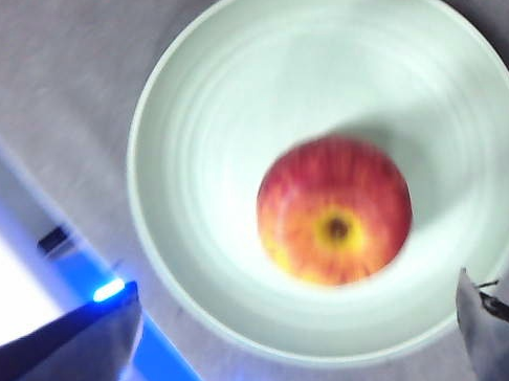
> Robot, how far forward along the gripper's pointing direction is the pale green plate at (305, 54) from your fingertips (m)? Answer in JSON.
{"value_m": 0.139}
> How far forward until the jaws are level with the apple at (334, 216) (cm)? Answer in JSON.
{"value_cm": 6.9}
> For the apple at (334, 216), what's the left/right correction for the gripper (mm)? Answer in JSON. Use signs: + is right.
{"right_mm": 14}
